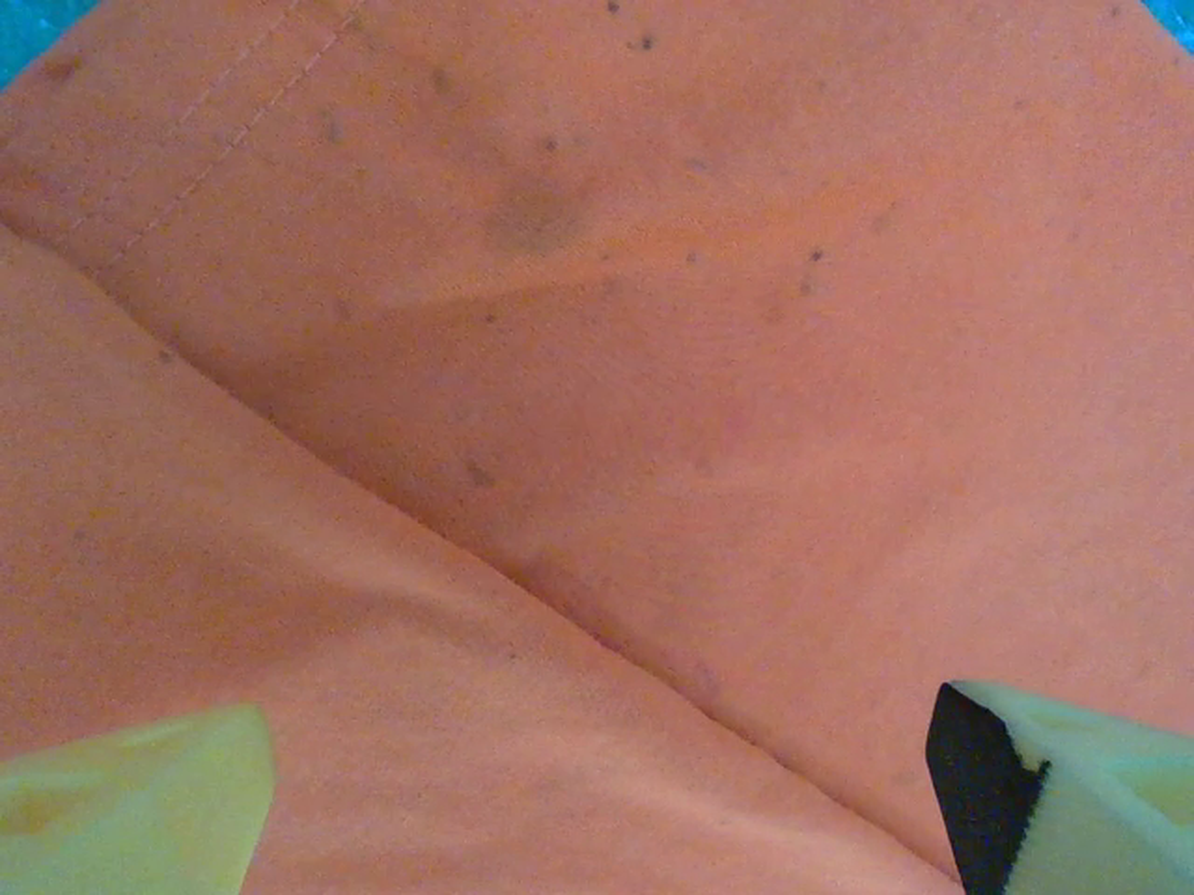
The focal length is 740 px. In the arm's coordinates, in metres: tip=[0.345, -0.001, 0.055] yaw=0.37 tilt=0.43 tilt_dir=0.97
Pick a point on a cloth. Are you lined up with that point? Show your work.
Cloth: pixel (573, 401)
Going straight down, the gripper lands at: (512, 590)
Gap right in the image ≈ 0.012 m
Gap up in the image ≈ 0.034 m
Image right, in the arm's axes = (cos(yaw), sin(yaw)) = (cos(0.37), sin(0.37)) = (0.932, 0.362)
Image up, in the arm's axes = (-sin(yaw), cos(yaw)) = (-0.362, 0.932)
Move = gap right × image right + gap up × image up = 0.012 × (0.932, 0.362) + 0.034 × (-0.362, 0.932) = (-0.001, 0.036) m
Goal = tip + move = (0.345, -0.001) + (-0.001, 0.036) = (0.344, 0.035) m
Length of the move = √((-0.001)² + 0.036²) = 0.036 m
Lined up (within 0.02 m)? 0.036 ≥ 0.02, so no
